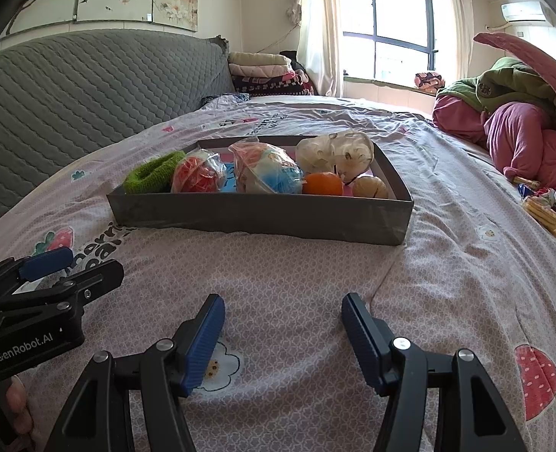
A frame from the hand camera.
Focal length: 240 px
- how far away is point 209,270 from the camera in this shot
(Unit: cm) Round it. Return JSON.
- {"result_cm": 15}
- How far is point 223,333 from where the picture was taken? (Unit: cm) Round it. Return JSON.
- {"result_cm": 12}
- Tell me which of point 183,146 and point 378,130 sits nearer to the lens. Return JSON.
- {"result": "point 183,146"}
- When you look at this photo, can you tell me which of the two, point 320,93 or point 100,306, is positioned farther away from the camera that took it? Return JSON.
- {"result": "point 320,93"}
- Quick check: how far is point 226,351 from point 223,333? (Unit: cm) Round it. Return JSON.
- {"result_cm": 1}
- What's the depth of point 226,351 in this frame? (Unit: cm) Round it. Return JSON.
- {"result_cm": 11}
